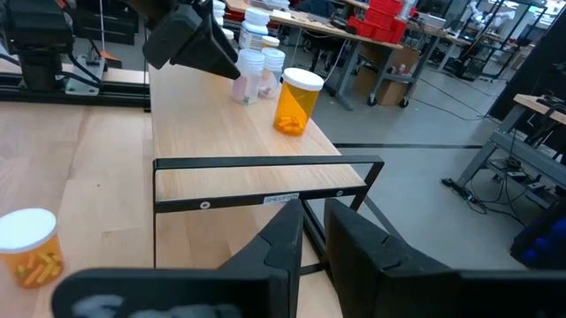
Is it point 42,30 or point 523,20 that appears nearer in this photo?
point 42,30

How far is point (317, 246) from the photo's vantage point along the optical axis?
1.279 ft

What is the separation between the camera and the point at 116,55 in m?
2.757

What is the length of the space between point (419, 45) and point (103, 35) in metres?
3.537

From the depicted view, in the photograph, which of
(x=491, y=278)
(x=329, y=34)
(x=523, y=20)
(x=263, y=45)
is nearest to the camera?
(x=491, y=278)

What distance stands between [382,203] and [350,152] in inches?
23.59

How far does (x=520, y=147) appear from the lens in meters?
1.945

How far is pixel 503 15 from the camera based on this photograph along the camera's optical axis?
16.309 ft

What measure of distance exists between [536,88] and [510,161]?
1750mm

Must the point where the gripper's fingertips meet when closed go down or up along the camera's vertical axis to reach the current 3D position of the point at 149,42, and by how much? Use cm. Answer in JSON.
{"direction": "up", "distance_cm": 11.9}

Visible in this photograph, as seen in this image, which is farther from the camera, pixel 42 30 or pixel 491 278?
pixel 42 30

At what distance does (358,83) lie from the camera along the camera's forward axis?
12.034ft

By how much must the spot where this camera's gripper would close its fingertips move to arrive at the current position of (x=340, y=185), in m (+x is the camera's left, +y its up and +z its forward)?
(-0.046, -0.005, 0.175)

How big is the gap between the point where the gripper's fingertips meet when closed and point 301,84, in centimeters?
21.1

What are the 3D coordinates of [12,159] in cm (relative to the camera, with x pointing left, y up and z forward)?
(36.8, 0.2, 38.5)

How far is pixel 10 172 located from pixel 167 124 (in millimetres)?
256

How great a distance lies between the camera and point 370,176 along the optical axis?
29.0 centimetres

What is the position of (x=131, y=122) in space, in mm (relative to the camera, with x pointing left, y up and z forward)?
(281, 71, 524)

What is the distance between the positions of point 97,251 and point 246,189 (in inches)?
8.08

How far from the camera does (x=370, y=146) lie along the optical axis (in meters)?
2.575

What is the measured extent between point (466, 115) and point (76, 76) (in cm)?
483.7

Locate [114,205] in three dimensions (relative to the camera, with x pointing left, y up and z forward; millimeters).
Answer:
(220, -58, 368)

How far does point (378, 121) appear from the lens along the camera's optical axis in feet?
10.175

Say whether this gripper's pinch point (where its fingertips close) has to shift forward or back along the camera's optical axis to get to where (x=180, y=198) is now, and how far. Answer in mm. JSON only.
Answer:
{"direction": "forward", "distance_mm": 103}

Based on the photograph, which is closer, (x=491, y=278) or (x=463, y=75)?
(x=491, y=278)

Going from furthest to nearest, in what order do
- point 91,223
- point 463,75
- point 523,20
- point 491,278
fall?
point 463,75 > point 523,20 > point 91,223 > point 491,278

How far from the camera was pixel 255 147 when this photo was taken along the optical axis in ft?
0.969
